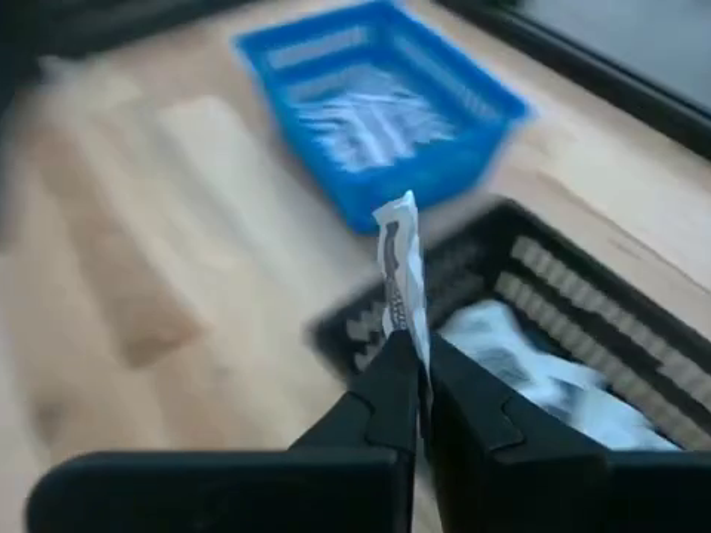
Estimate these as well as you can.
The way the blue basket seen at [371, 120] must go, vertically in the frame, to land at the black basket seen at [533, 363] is down.
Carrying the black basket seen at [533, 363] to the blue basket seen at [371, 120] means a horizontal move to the left in the frame.
